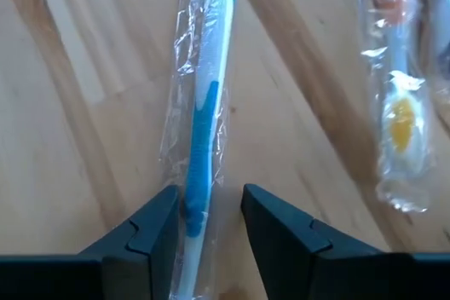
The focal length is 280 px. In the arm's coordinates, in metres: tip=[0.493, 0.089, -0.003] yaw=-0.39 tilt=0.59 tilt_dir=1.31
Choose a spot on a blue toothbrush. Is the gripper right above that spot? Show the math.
Blue toothbrush: at (201, 129)
Going straight down, the gripper lands at: (216, 193)
Error right in the picture ≈ -0.005 m
Error up in the picture ≈ 0.024 m
Picture right, in the arm's axes = (cos(yaw), sin(yaw)) = (cos(-0.39), sin(-0.39)) = (0.925, -0.380)
Picture up, in the arm's axes = (-sin(yaw), cos(yaw)) = (0.380, 0.925)
Move = error right × picture right + error up × picture up = -0.005 × (0.925, -0.380) + 0.024 × (0.380, 0.925) = (0.004, 0.024) m
Target = tip + move = (0.493, 0.089) + (0.004, 0.024) = (0.497, 0.113) m
Distance to move = √(0.004² + 0.024²) = 0.024 m
Lined up (within 0.02 m)? 0.024 ≥ 0.02, so no
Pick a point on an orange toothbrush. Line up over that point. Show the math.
Orange toothbrush: at (400, 121)
Going straight down, the gripper lands at: (216, 193)
Error right in the picture ≈ 0.076 m
Error up in the picture ≈ 0.029 m
Picture right, in the arm's axes = (cos(yaw), sin(yaw)) = (cos(-0.39), sin(-0.39)) = (0.925, -0.380)
Picture up, in the arm's axes = (-sin(yaw), cos(yaw)) = (0.380, 0.925)
Move = error right × picture right + error up × picture up = 0.076 × (0.925, -0.380) + 0.029 × (0.380, 0.925) = (0.081, -0.002) m
Target = tip + move = (0.493, 0.089) + (0.081, -0.002) = (0.574, 0.087) m
Distance to move = √(0.081² + (-0.002)²) = 0.081 m
Lined up before moving (within 0.02 m)? 0.081 ≥ 0.02, so no
